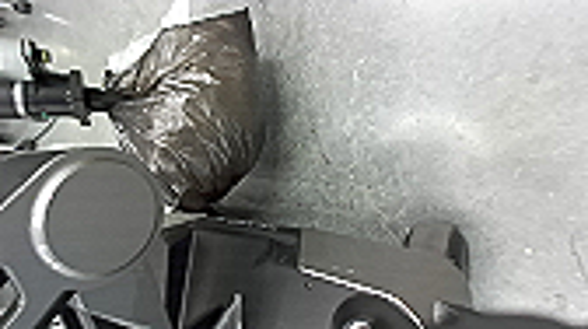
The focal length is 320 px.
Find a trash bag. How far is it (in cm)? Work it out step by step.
Position in the image: (187, 117)
Endpoints: (171, 30), (209, 201)
Size in pixels = sqrt((209 - 171)**2 + (201 - 30)**2) = 175 px
True size ~ 29.2 cm
Depth = focal length * true size / size in pixels = 320 * 29.2 / 175 = 53.4 cm
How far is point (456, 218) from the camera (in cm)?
51.9
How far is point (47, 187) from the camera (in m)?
0.239
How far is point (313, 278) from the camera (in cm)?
37.1
